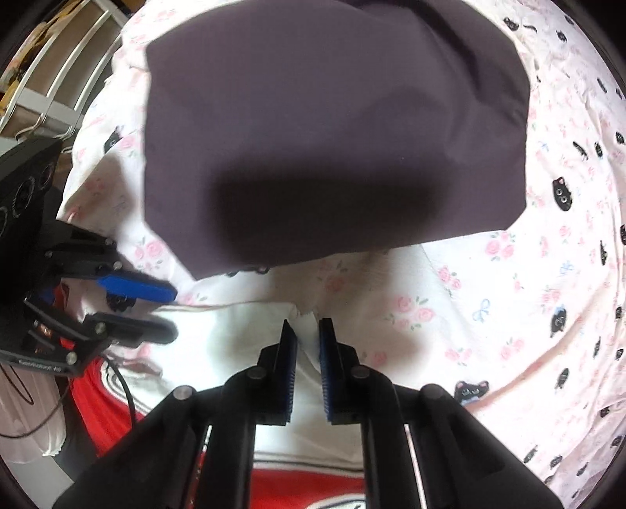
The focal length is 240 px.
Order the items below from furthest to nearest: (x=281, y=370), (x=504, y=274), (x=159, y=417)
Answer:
(x=504, y=274) > (x=281, y=370) > (x=159, y=417)

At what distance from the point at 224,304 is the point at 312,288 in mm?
72

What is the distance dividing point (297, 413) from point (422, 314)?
0.132 m

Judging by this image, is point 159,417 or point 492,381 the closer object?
point 159,417

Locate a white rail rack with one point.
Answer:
(59, 67)

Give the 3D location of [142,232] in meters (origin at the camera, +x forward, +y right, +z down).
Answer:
(0.180, -0.148, -0.028)

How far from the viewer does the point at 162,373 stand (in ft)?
0.622

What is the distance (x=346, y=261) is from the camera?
0.585 feet

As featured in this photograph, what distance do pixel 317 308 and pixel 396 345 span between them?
0.070 m

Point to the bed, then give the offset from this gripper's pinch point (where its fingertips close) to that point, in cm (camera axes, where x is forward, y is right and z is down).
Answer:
(482, 293), offset (4.1, 15.3, -1.0)

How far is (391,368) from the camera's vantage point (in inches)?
6.91

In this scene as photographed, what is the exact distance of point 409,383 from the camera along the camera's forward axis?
17.5 centimetres

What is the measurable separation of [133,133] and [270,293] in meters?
0.216

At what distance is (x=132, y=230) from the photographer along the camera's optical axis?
0.589 feet

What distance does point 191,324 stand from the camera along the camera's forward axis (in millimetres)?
184

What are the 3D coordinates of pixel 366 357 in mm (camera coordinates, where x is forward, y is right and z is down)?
(177, 47, 74)

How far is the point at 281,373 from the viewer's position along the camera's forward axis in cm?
8.1

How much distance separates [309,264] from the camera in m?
0.179

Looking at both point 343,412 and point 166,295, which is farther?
point 166,295
